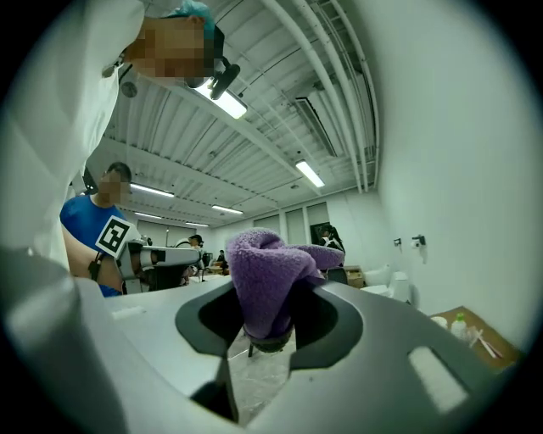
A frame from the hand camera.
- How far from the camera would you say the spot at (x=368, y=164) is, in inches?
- 85.9 in
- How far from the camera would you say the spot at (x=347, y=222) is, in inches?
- 132.4 in
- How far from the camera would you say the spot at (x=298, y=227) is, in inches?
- 173.7 in
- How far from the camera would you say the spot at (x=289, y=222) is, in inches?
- 183.4 in
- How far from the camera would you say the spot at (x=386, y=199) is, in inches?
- 87.0 in
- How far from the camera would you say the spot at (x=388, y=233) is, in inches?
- 98.2 in
